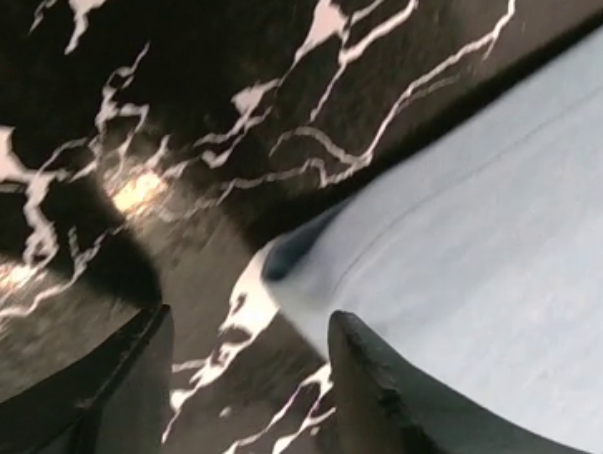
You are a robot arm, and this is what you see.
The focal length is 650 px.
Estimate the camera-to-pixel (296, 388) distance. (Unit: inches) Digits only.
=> 7.7
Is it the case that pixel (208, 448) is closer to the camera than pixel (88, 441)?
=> No.
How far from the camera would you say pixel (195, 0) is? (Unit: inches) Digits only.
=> 4.5
